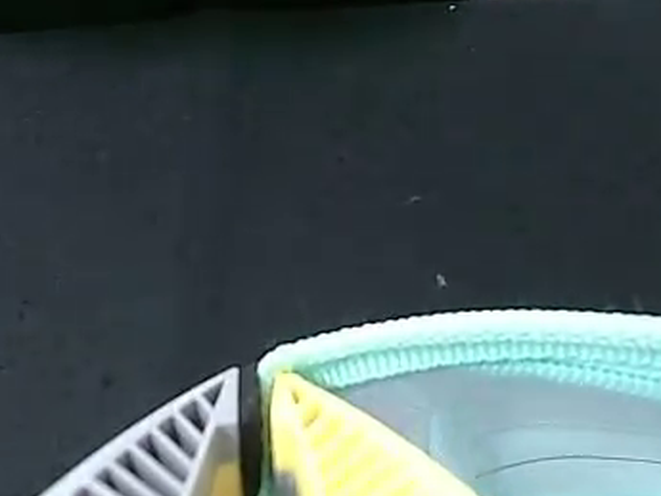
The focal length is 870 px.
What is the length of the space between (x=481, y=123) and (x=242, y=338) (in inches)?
5.64

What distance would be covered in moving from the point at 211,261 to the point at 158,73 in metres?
0.113

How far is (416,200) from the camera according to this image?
1.189 feet

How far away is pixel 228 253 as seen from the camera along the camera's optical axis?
352 millimetres

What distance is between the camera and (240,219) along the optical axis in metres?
0.361

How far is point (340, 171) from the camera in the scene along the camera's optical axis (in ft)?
1.221

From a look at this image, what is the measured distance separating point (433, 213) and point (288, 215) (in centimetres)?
6.0

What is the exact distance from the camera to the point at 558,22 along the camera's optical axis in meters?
0.413

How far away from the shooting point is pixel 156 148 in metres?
0.386

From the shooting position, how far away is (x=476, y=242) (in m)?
0.349

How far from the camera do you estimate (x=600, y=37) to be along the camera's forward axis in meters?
0.406

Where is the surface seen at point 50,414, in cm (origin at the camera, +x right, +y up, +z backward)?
(-10.2, -6.1, -31.6)

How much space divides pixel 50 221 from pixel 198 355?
9.4 cm

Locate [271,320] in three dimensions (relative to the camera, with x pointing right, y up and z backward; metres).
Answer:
(-0.023, -0.028, -0.334)

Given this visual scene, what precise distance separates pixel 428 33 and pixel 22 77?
195mm

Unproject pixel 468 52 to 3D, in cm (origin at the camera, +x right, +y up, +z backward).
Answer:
(6.4, 9.0, -40.6)

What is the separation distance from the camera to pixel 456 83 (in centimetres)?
39.6

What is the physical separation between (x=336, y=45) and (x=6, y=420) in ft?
0.734
